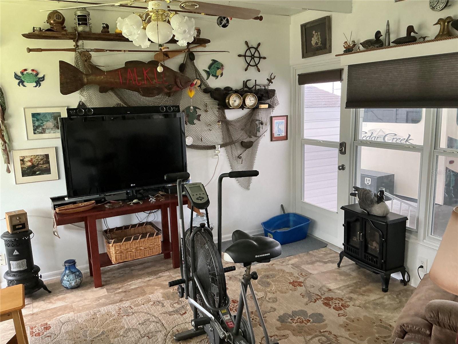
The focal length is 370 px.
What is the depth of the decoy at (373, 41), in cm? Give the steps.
Endpoints: (361, 46), (381, 32)
Real size ≈ 21.1 cm
Size in pixels = √((381 - 361)² + (46 - 32)²) = 24 px
Depth = focal length × real size / size in pixels = 370 × 21.1 / 24 = 325.3 cm
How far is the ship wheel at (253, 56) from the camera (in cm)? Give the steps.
Endpoints: (246, 40), (246, 71)
Real size ≈ 34.9 cm
Size in pixels = 71 - 40 = 31 px
Depth = focal length × real size / size in pixels = 370 × 34.9 / 31 = 416.5 cm
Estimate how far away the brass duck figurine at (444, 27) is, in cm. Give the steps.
Endpoints: (441, 18), (441, 38)
Real size ≈ 15.3 cm
Size in pixels = 38 - 18 = 20 px
Depth = focal length × real size / size in pixels = 370 × 15.3 / 20 = 283.1 cm
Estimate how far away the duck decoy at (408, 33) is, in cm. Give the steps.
Endpoints: (394, 44), (413, 26)
Real size ≈ 21.3 cm
Size in pixels = √((413 - 394)² + (44 - 26)²) = 26 px
Depth = focal length × real size / size in pixels = 370 × 21.3 / 26 = 303.1 cm
